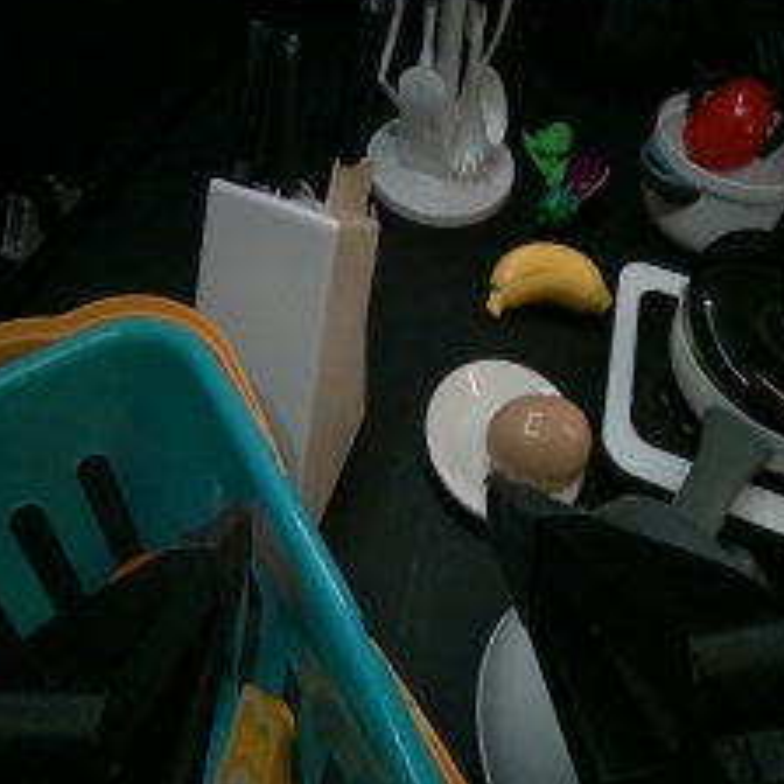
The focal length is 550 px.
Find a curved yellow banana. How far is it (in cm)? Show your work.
Location: (565, 274)
Opposite edges: (490, 280), (599, 277)
Apparent size = √((599 - 490)² + (280 - 277)²) = 109 px
Actual size ≈ 8.2 cm
Depth = focal length × actual size / apparent size = 550 × 8.2 / 109 = 41.4 cm
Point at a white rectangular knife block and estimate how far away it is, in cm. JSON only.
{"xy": [288, 281], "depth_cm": 26.7}
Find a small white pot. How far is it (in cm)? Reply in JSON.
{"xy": [691, 204], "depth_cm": 45.6}
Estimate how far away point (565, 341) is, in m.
0.426
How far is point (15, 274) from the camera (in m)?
0.446
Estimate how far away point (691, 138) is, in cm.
47.5
